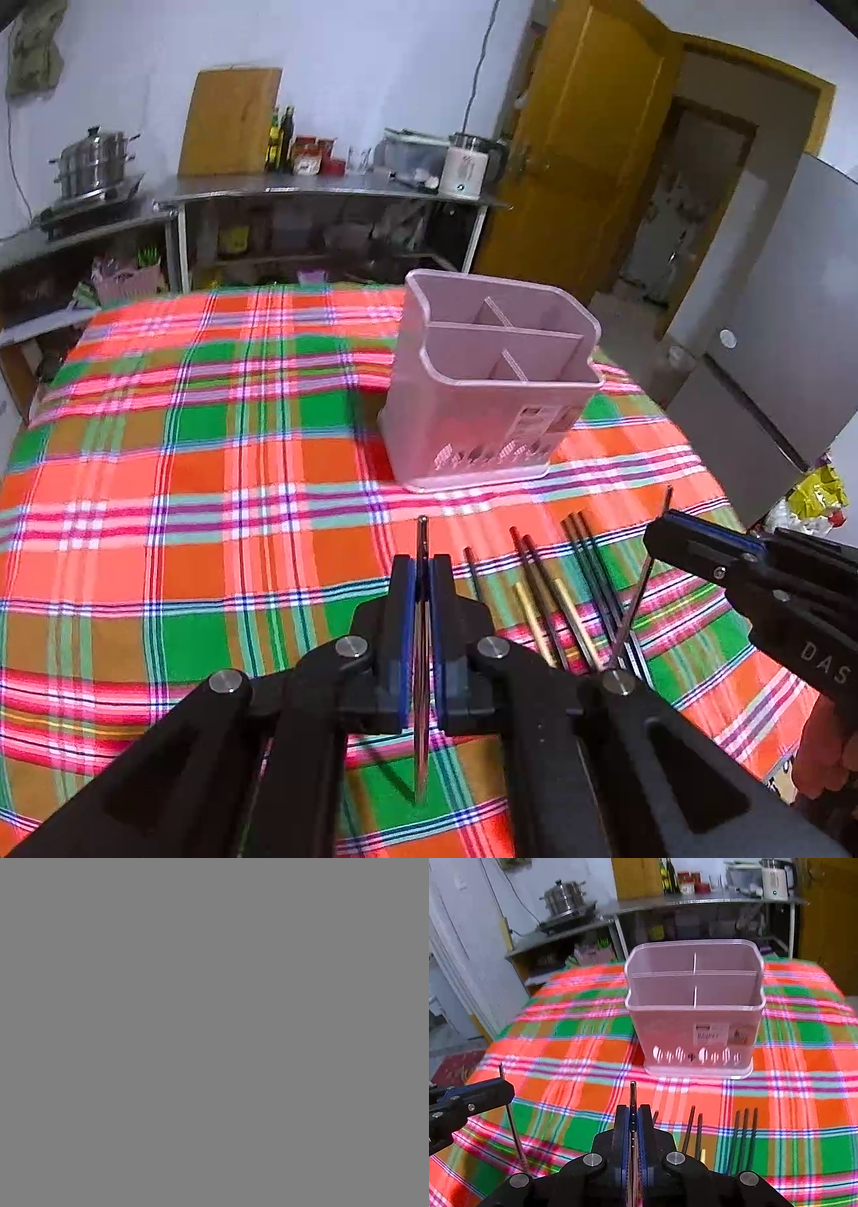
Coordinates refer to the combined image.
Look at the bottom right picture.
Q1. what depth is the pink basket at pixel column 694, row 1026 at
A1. 9.6 inches

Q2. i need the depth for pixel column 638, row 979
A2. 10.5 inches

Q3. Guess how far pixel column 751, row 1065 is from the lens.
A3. 11.2 inches

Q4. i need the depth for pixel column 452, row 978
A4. 40.9 inches

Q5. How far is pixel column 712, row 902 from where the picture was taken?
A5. 41.8 inches

